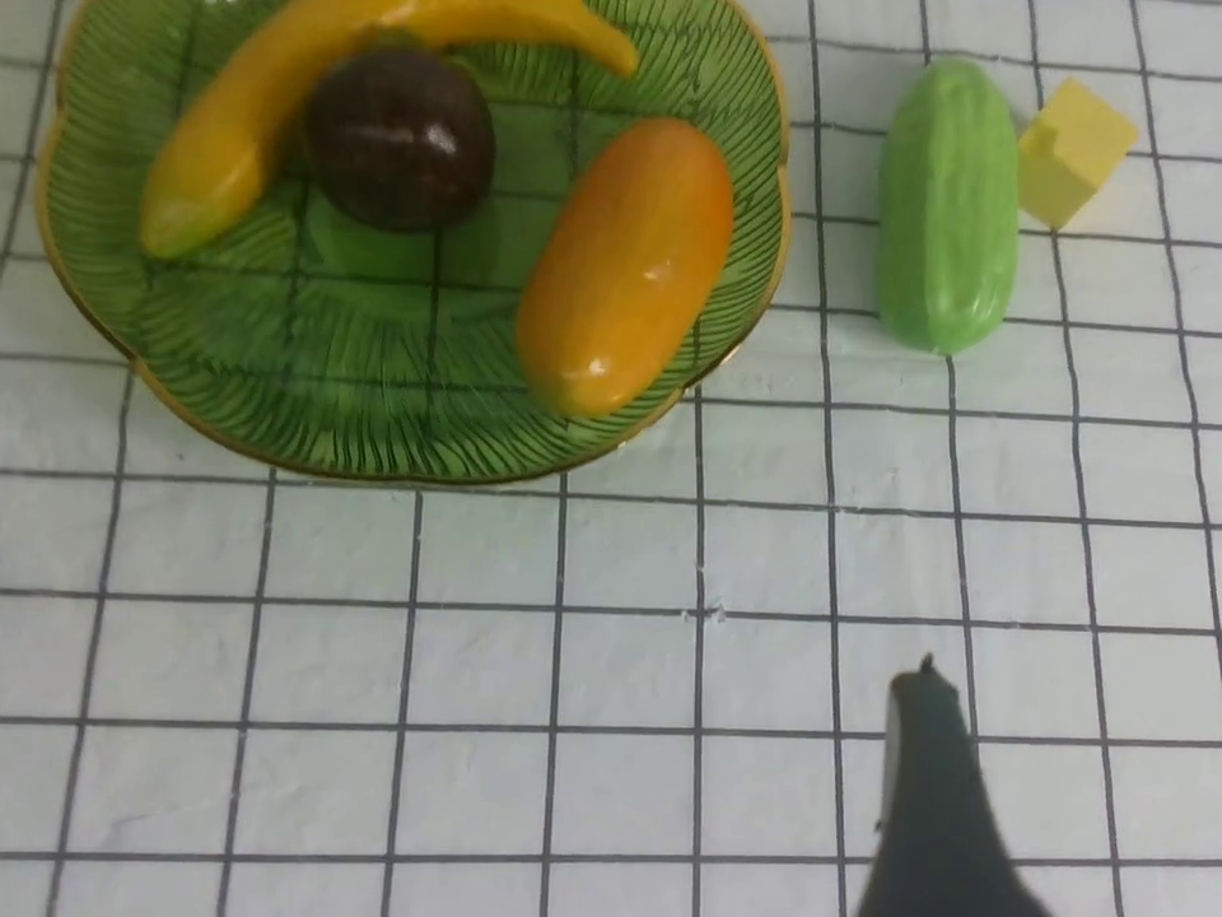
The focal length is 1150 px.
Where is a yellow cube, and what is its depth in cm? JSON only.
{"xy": [1069, 150], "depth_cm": 44.1}
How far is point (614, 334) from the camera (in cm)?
36.6
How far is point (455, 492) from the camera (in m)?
0.398
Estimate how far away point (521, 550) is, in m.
0.398
